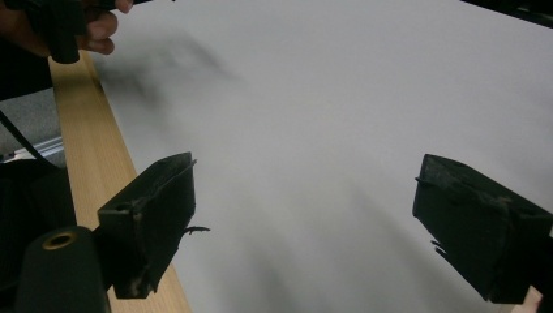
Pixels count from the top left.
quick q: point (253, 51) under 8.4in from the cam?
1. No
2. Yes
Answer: 1.
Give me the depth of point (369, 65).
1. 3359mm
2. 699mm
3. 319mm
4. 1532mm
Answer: 3.
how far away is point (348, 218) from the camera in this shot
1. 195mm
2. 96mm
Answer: 1.
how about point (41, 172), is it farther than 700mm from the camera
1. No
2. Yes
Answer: 1.
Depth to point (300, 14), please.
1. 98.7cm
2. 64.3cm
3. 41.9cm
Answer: 3.
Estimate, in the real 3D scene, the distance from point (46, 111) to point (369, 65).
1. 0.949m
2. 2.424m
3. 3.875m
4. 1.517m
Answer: 4.
